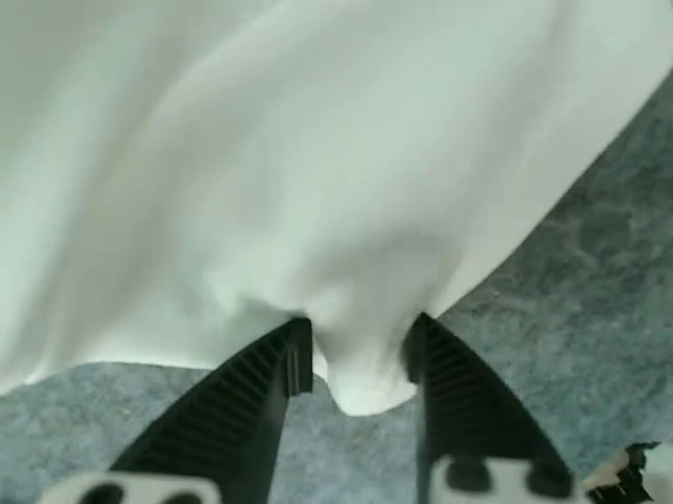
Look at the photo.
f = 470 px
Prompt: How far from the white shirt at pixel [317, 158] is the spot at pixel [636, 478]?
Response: Looks like 7.7in.

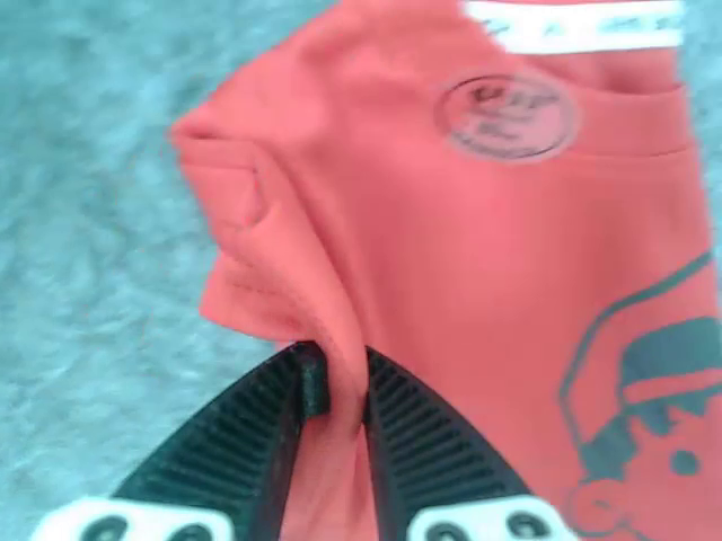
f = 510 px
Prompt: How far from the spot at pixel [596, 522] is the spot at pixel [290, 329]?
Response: Looks like 5.1in.

